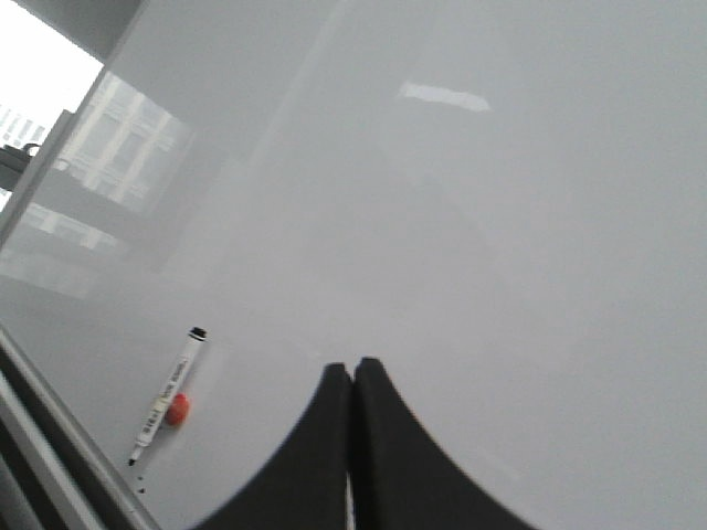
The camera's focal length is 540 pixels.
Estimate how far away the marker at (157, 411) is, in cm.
49.8
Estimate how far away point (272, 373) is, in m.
0.468
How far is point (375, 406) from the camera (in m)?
0.092
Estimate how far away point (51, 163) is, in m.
0.870
